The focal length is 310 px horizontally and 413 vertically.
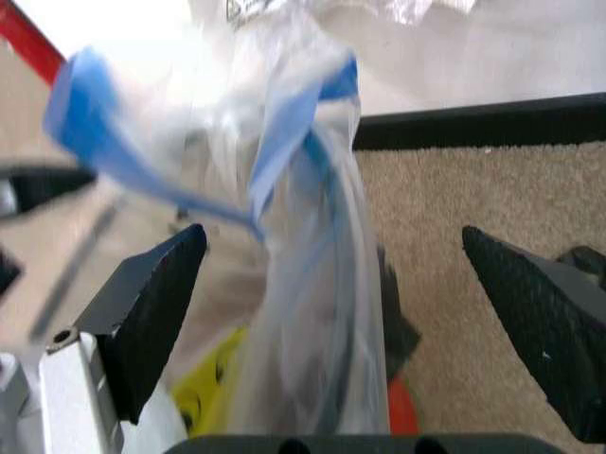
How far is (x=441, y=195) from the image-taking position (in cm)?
40.3

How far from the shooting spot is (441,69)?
0.356m

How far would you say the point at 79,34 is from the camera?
0.647 meters

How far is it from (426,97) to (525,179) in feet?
0.443

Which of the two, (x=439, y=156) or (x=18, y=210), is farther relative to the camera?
(x=439, y=156)

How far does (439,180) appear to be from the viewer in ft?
1.353

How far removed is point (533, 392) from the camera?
28.0cm

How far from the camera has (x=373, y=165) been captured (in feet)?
1.571

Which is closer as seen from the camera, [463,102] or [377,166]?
[463,102]

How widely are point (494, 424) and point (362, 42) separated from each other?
34.1cm

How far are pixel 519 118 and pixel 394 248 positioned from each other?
181 millimetres

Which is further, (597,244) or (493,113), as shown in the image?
(493,113)

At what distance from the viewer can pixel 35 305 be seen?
2.646 ft

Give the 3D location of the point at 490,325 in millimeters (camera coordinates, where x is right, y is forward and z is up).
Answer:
(199, 318, -75)

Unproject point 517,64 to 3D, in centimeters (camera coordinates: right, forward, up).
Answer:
(22.6, 31.5, 12.9)

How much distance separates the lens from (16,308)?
0.854 meters

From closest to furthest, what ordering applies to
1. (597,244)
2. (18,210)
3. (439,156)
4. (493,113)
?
1. (18,210)
2. (597,244)
3. (493,113)
4. (439,156)

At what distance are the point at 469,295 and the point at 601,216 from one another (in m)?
0.136

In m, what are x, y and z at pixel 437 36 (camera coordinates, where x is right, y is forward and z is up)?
(0.151, 0.332, 0.159)

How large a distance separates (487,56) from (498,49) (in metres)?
0.011

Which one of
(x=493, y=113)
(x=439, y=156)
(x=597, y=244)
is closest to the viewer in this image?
(x=597, y=244)

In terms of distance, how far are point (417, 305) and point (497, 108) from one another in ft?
0.645

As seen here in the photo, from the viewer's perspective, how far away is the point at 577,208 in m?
0.317
